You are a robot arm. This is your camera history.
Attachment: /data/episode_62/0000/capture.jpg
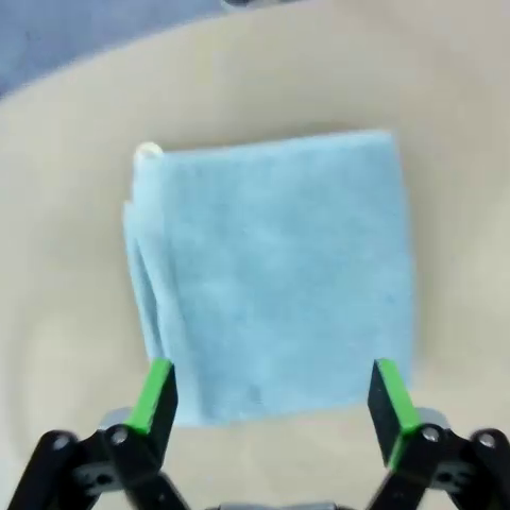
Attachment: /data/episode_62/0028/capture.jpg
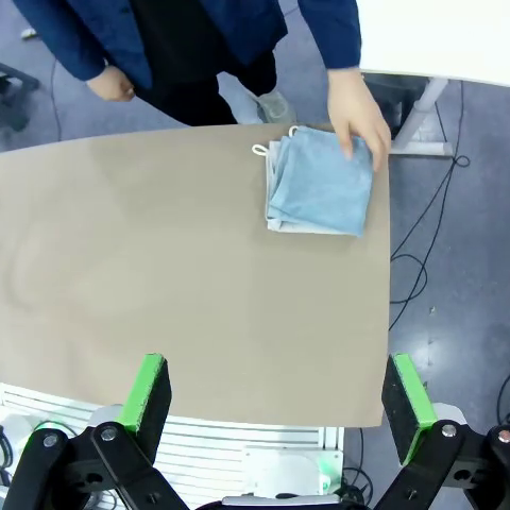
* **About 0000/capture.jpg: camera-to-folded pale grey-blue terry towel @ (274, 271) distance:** 0.25 meters
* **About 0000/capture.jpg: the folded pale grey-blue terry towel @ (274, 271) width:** 0.19 meters
